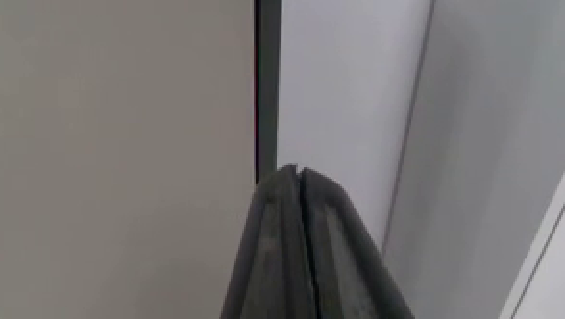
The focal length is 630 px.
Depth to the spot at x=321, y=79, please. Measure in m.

It's about 0.640 m away.

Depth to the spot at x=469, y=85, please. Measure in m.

It's about 0.511 m away.

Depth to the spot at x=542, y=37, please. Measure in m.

It's about 0.398 m away.

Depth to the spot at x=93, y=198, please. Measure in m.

It's about 0.343 m away.

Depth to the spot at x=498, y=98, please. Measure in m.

It's about 0.459 m away.

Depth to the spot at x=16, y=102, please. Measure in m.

It's about 0.301 m away.

